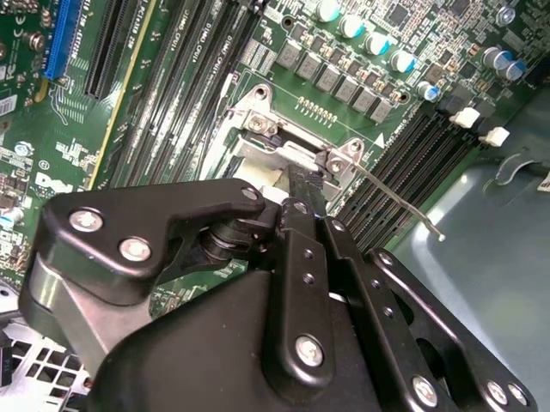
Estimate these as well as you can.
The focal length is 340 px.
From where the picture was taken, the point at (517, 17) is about 14.9 cm away.
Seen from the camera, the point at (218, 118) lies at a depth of 16.7 cm.
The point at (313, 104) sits 16.5 cm from the camera.
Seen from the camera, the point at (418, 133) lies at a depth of 17.3 cm.
